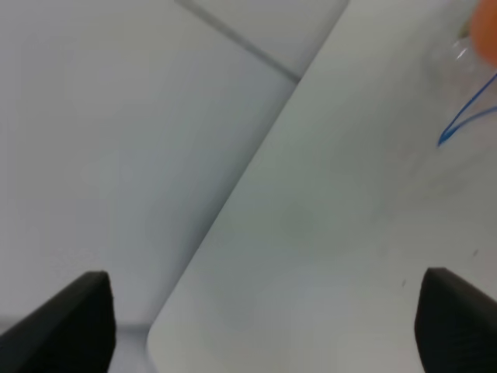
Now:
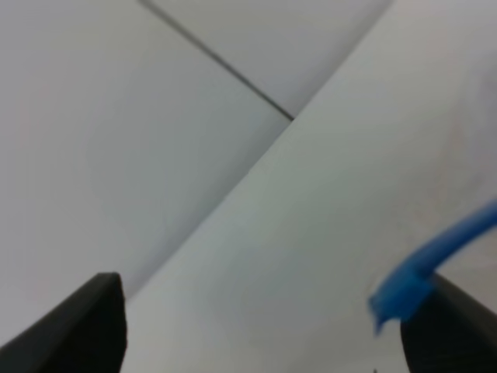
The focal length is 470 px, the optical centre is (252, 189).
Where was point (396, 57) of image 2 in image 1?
[399, 18]
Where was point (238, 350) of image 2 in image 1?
[342, 233]
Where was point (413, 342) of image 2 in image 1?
on the gripper
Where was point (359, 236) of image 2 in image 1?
[407, 144]
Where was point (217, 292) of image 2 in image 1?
[310, 204]
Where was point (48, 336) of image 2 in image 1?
on the gripper
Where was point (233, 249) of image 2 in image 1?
[311, 174]
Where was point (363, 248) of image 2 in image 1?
[412, 150]
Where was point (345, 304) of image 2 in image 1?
[409, 185]
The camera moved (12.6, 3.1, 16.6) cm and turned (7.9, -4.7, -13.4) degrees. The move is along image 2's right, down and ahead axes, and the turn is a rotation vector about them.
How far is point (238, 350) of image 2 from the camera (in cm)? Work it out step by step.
In image 1: (342, 233)
Lens distortion: small
Corrected for the turn = (342, 233) rotated by (-7.9, 4.7, 13.4) degrees = (364, 326)
Disparity in x = 364 - 238 = 126 px
Pixels from centre = 364 - 252 = 112 px
Depth = (focal length * move right - pixels from centre * move ahead) / disparity = (470 * 12.6 - 112 * 16.6) / 126 = (5922 - 1859.2) / 126 = 4062.8 / 126 = 32.2 cm
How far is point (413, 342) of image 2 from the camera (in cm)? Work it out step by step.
In image 1: it moves with the camera, so can't triangulate
Depth ~ 11.7 cm
